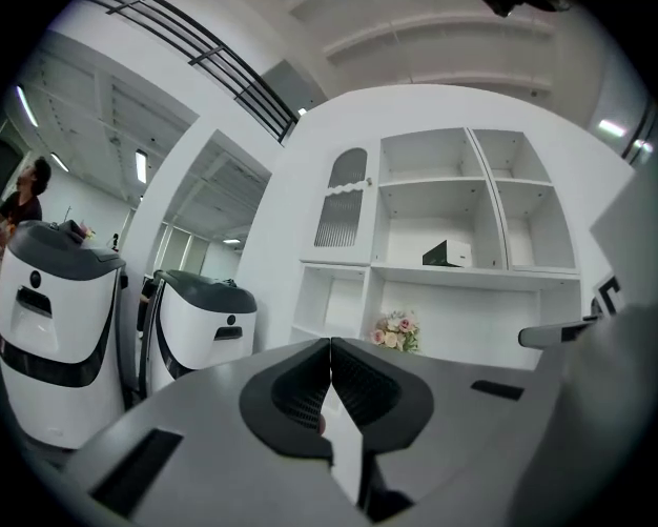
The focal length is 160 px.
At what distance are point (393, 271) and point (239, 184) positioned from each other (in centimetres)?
265.1

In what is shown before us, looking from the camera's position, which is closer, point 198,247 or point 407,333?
point 407,333

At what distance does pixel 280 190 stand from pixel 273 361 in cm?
159.0

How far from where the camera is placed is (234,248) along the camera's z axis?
5.211 meters

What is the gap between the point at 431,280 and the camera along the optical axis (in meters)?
0.507

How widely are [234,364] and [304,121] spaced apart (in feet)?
8.937

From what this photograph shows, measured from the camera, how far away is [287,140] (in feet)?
6.381

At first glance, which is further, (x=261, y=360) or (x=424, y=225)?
(x=424, y=225)

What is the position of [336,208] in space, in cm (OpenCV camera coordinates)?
(3.2, -22.1, 61.8)

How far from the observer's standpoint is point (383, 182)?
0.610 m

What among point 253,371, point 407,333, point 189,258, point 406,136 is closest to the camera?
point 253,371

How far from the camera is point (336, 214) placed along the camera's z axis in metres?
0.610

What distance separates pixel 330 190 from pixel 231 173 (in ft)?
6.942

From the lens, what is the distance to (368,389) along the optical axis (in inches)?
2.75

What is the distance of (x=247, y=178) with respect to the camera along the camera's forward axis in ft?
6.549

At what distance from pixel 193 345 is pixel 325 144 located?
175.6 centimetres

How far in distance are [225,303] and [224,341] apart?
19.7 centimetres

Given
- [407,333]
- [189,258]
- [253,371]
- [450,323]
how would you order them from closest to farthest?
1. [253,371]
2. [407,333]
3. [450,323]
4. [189,258]

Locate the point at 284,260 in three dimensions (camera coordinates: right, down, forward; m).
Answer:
(-0.311, -0.022, 1.079)

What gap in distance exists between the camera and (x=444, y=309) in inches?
21.24

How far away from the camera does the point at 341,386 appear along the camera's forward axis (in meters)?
0.094

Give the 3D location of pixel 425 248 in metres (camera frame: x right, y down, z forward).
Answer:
(0.425, -0.065, 0.637)

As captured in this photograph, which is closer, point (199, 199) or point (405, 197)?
point (405, 197)
